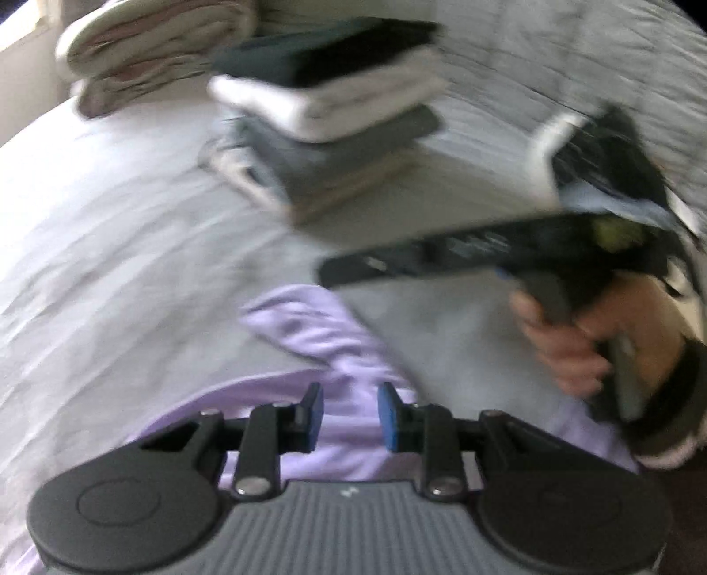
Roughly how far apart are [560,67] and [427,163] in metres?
0.342

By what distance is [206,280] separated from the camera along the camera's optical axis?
0.243 metres

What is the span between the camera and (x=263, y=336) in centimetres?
21.9

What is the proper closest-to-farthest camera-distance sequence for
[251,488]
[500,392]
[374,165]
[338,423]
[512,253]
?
[251,488]
[512,253]
[338,423]
[500,392]
[374,165]

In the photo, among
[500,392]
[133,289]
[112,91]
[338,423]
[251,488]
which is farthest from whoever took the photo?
[112,91]

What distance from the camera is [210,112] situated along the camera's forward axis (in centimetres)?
42.4

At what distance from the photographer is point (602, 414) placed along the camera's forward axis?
14.6 cm

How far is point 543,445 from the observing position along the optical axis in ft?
0.237

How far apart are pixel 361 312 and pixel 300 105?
156 millimetres

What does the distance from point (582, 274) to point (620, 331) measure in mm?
39

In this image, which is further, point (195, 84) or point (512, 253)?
point (195, 84)

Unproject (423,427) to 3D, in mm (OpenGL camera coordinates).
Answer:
(21, -33, -89)

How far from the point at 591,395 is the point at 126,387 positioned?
295 millimetres

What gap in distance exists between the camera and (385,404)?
0.119 m

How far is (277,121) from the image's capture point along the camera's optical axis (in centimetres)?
21.1

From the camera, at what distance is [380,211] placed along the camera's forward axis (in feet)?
0.991

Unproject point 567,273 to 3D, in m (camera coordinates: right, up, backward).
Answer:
(0.103, 0.018, -0.132)

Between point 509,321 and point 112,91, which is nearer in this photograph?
point 509,321

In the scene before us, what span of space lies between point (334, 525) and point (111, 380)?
0.217 meters

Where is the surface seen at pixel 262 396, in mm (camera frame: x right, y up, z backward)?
(-50, -49, -183)

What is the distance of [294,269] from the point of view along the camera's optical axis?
0.255 meters

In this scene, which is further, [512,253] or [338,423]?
[338,423]

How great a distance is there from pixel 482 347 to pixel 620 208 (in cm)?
14.3
